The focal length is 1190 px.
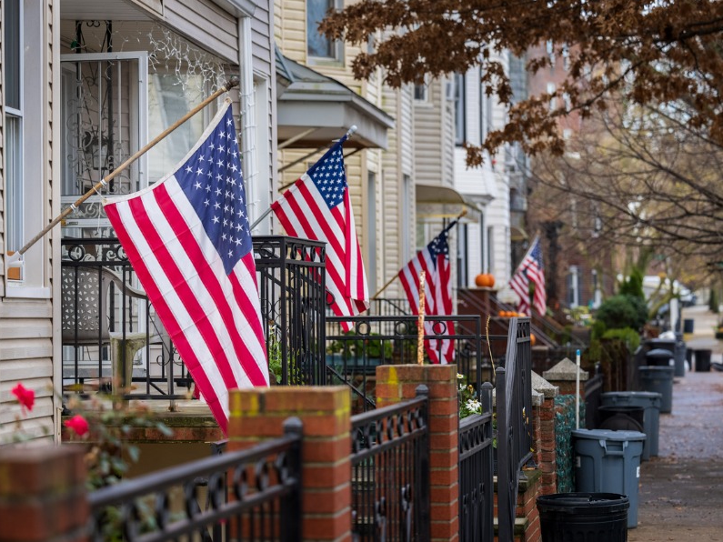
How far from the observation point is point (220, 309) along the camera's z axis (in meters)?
6.98

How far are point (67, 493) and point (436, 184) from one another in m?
25.3

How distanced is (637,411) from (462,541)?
33.5 feet

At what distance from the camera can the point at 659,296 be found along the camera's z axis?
6341cm

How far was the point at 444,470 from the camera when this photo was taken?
605 centimetres

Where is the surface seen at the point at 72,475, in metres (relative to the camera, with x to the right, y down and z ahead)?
(-0.62, 0.43, 2.54)

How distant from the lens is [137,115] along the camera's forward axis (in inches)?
390

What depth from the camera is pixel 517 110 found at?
16.3 m

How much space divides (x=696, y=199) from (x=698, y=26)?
15.5 feet

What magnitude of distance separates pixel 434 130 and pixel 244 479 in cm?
2445

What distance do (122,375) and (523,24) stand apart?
8080 millimetres

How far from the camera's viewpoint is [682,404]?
1146 inches

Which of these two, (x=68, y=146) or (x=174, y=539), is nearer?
(x=174, y=539)

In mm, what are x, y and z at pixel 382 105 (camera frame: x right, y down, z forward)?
(394, -3108, 22485)

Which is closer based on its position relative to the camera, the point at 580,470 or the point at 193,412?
the point at 193,412

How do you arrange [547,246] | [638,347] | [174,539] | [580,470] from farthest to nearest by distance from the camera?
[547,246] → [638,347] → [580,470] → [174,539]

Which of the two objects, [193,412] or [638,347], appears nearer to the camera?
[193,412]

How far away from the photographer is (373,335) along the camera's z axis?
39.2ft

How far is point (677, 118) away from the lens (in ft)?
76.3

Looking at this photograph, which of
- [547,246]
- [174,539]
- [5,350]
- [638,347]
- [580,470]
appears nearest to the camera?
[174,539]

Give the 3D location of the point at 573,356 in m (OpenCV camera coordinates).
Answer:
(3.88, 1.56, 21.85)

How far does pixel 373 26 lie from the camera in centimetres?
1482

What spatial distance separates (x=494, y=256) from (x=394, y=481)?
32.4m
